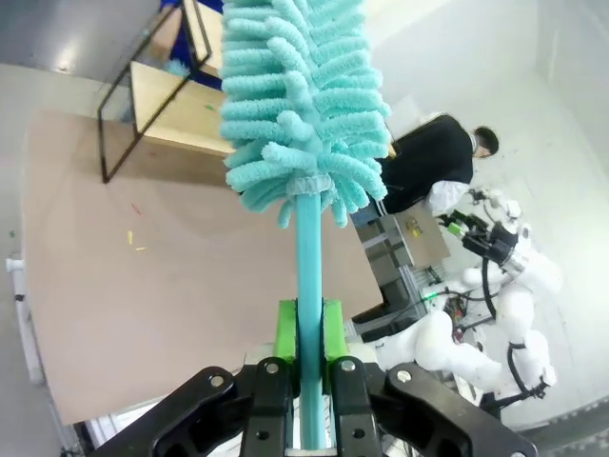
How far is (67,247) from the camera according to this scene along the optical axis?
50.3 cm

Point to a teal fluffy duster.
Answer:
[304,95]

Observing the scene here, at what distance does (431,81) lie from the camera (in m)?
2.890

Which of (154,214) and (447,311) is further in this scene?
(447,311)

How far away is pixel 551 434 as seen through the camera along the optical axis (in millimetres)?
2545

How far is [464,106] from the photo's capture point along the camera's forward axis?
3.390m

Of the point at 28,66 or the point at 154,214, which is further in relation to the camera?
the point at 28,66

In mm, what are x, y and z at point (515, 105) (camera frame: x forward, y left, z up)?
(3037, -2230, 1371)

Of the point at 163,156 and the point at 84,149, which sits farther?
the point at 163,156

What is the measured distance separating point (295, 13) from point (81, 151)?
0.663m

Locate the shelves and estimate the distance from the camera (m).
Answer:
[182, 106], 0.652 m

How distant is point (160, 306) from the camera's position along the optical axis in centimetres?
61.3

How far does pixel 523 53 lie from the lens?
8.278 feet

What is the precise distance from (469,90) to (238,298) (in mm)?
3406

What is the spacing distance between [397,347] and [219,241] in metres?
0.694

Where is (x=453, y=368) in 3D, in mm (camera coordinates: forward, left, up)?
(989, -476, -435)

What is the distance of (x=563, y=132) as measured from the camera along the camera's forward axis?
9.000ft

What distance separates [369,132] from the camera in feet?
0.416

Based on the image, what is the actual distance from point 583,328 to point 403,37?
130.99 inches
